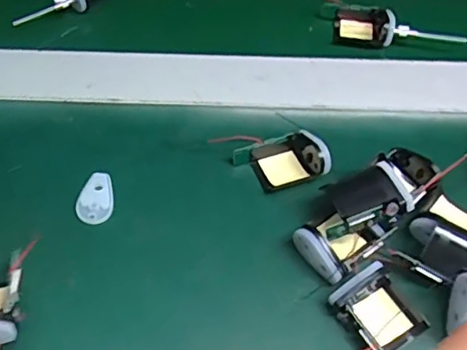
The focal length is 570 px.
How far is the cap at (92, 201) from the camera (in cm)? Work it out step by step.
Endpoints: (94, 172), (94, 225)
True size: about 3.3 cm
Size in the image = 225 - 172 = 53 px
Depth = focal length * true size / size in the image = 570 * 3.3 / 53 = 35.5 cm
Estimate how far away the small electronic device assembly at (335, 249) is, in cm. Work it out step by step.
Endpoints: (316, 272), (377, 222)
True size: about 4.6 cm
Size in the image = sqrt((377 - 316)^2 + (272 - 222)^2) = 79 px
Depth = focal length * true size / size in the image = 570 * 4.6 / 79 = 33.2 cm
